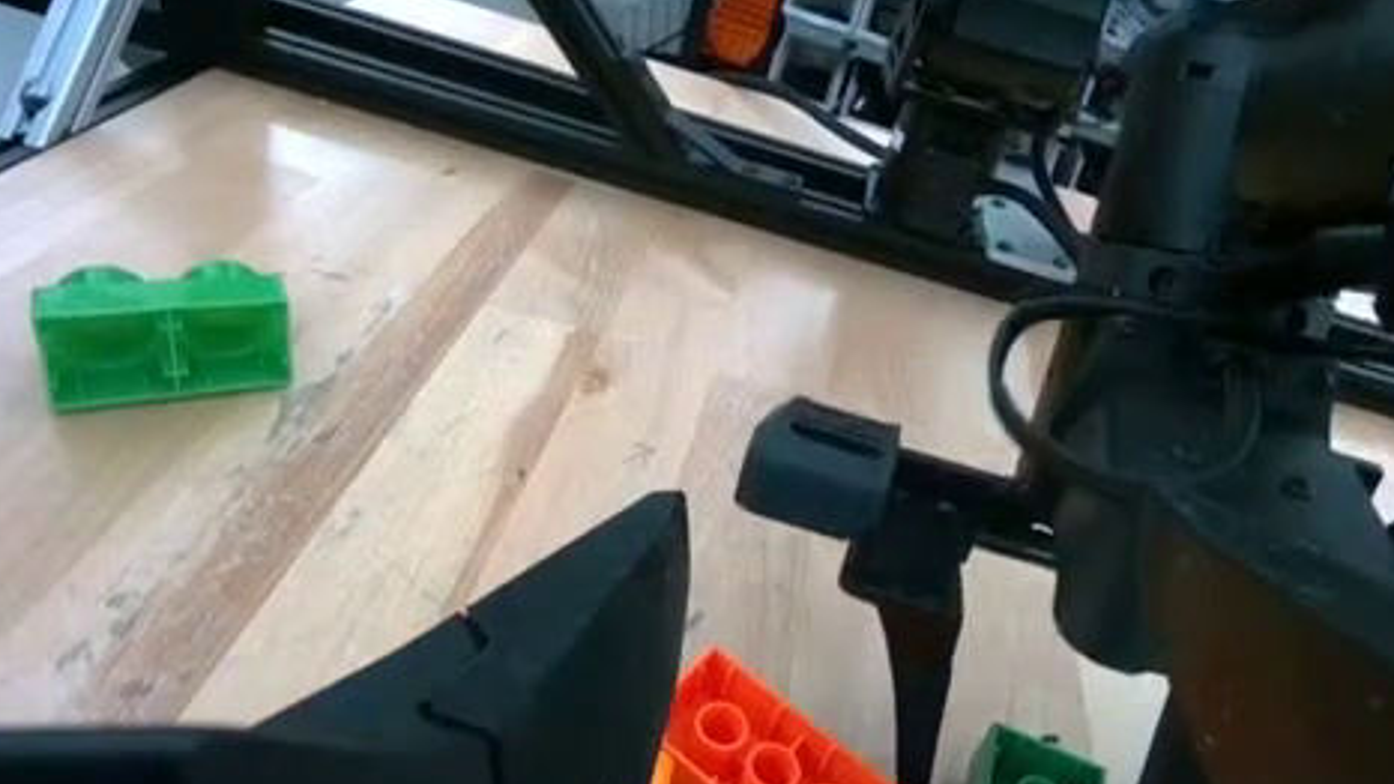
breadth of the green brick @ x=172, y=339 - 3.6 centimeters
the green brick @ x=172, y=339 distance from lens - 28.5 centimeters
